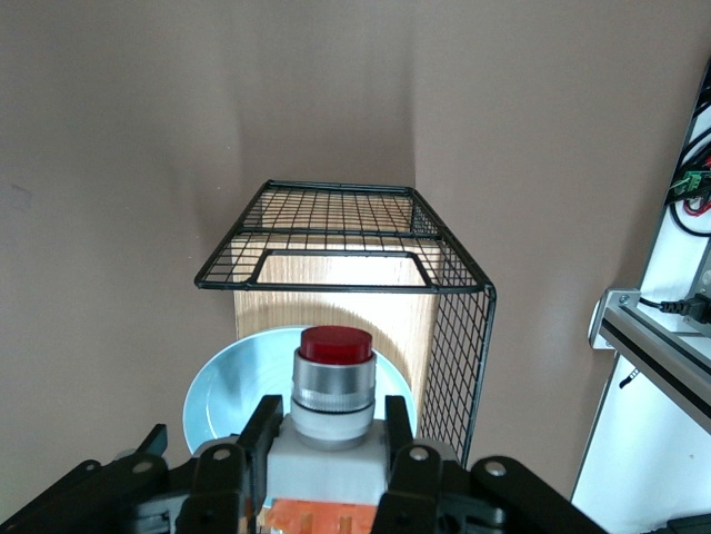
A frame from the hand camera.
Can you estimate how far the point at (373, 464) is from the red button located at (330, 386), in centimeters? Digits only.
2.7

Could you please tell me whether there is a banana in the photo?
No, there isn't.

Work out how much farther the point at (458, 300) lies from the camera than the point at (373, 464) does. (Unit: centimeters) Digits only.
25.1

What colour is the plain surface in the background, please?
Greyish beige

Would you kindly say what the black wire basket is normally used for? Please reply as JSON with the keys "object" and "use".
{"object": "black wire basket", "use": "holding and storing items"}

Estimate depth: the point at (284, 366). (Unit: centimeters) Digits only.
33.9

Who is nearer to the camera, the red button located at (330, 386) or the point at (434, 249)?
red button located at (330, 386)

